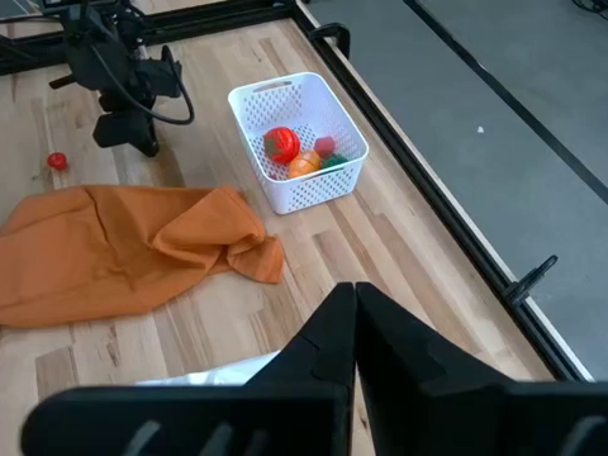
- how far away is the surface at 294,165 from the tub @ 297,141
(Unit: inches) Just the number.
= 1.5
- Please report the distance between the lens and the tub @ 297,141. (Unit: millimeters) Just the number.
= 603
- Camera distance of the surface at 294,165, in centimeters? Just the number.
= 59.1
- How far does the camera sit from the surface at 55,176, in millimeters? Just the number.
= 614
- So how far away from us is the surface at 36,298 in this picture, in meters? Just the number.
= 0.493
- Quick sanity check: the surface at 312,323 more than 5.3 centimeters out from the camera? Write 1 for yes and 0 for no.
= 1
